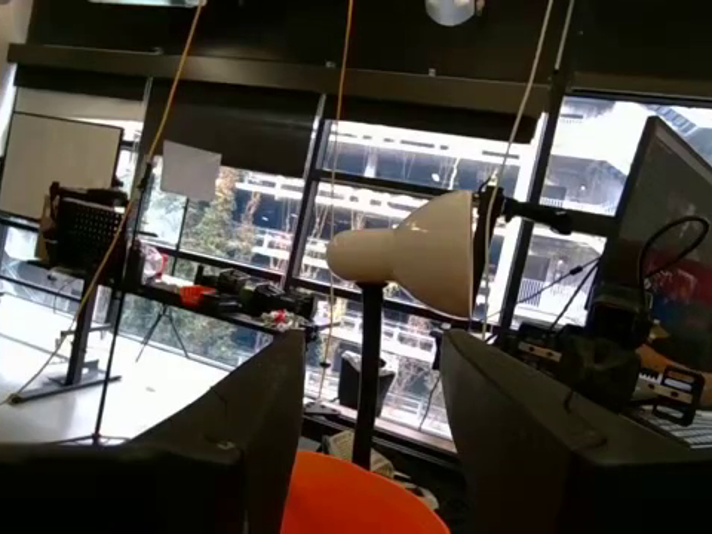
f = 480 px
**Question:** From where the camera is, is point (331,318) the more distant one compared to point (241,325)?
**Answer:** yes

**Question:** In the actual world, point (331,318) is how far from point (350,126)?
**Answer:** approx. 1.4 metres

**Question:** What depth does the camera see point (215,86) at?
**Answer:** approx. 3.4 metres

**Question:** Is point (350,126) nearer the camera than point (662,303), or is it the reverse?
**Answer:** point (662,303)

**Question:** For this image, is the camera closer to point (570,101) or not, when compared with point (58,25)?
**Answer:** yes

